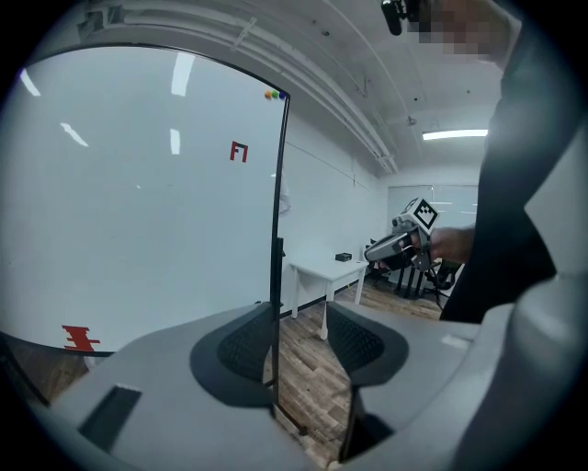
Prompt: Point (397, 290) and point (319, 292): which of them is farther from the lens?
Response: point (397, 290)

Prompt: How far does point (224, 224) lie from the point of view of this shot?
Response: around 0.35 m

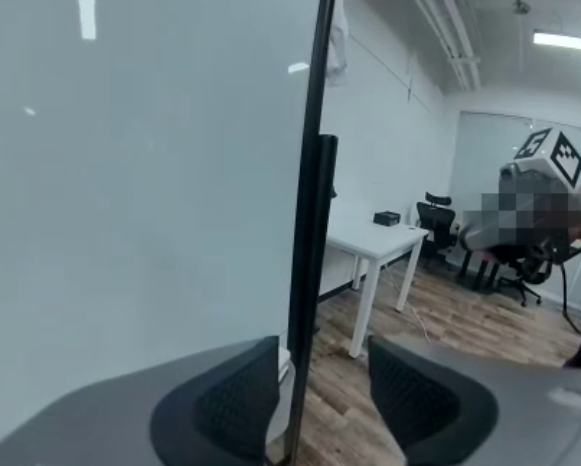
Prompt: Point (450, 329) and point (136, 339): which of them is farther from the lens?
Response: point (450, 329)

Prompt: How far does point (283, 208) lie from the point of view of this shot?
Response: around 0.21 m

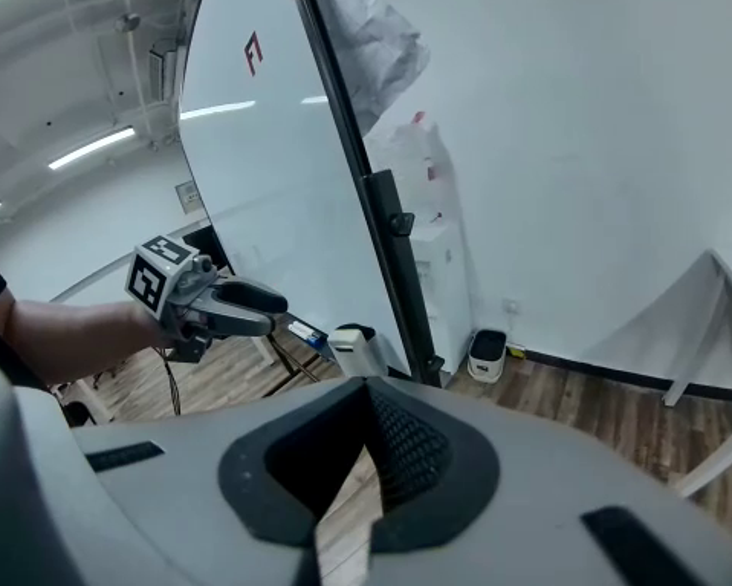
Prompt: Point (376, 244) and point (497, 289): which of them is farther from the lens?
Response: point (497, 289)

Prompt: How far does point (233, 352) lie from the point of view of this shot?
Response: around 2.25 m

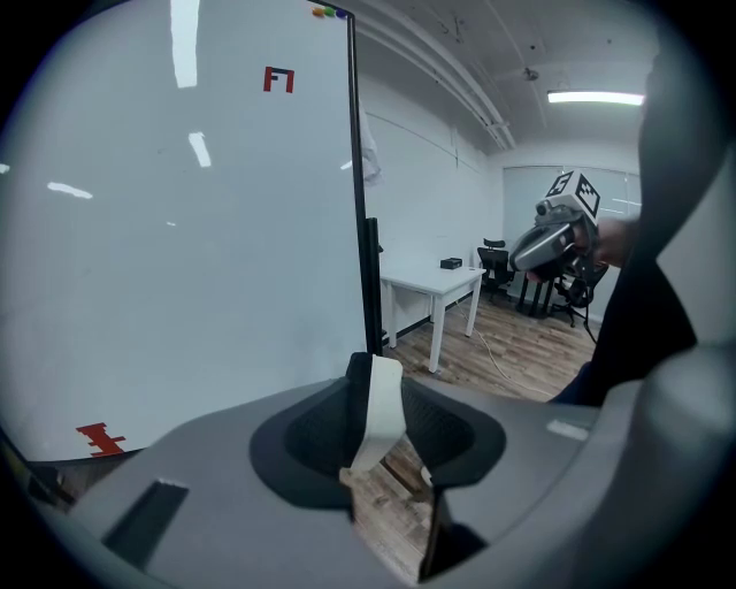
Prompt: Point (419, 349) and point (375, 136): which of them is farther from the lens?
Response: point (419, 349)

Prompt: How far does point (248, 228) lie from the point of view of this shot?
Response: around 0.20 m

